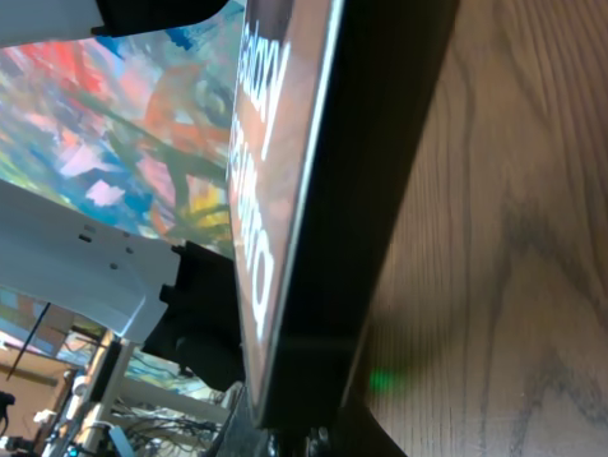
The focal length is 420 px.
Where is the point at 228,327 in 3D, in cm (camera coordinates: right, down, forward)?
(-5.7, 7.4, 30.8)

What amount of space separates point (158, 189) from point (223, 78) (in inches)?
18.43

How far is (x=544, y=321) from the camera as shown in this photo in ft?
0.763

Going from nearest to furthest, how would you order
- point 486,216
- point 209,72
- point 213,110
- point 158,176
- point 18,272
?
point 18,272 → point 486,216 → point 209,72 → point 213,110 → point 158,176

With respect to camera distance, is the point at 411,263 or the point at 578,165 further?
the point at 411,263

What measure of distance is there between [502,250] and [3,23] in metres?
0.303

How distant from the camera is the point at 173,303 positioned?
28.8cm

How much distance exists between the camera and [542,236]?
0.840 feet

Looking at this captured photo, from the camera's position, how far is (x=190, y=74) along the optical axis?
83.1cm

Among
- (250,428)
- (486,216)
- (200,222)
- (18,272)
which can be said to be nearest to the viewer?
(250,428)

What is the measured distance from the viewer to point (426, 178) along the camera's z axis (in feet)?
1.252

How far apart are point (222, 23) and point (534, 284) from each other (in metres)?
0.690

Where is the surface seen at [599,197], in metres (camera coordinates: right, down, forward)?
(0.164, -0.017, 0.236)

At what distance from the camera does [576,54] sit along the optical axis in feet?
0.963

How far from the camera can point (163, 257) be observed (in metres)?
0.297

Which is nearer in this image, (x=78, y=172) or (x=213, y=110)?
(x=213, y=110)

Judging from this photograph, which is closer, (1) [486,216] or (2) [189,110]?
(1) [486,216]

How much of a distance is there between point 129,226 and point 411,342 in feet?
4.096

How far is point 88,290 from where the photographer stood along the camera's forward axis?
262 millimetres

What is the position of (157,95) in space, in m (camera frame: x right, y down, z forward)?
(-0.322, -0.292, 0.888)

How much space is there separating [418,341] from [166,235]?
1201 millimetres

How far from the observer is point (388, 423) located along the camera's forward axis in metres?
0.296

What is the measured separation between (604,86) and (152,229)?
4.230ft
